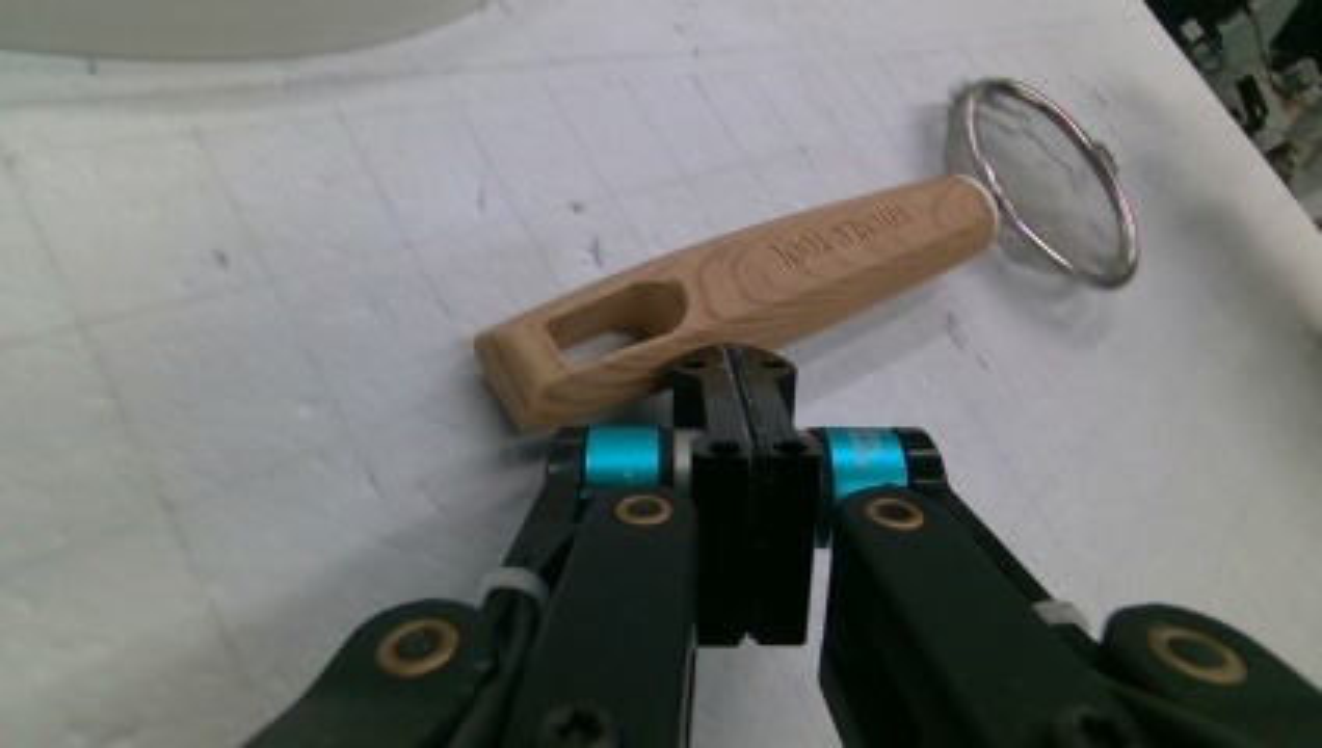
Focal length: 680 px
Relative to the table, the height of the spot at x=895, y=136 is 0 mm.
